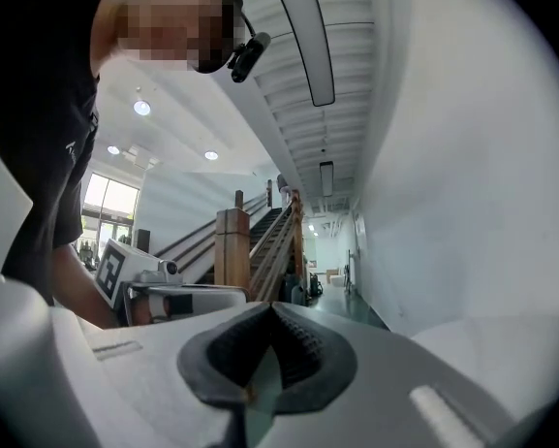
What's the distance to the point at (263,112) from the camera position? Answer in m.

From the viewpoint of this photo, the point at (263,112) is 1.51 metres away.

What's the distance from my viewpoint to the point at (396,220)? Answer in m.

The photo places the point at (396,220) at a depth of 1.40 metres.

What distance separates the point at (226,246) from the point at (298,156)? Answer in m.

The estimated distance from the point at (298,156) to the point at (226,246) is 2.38 metres.

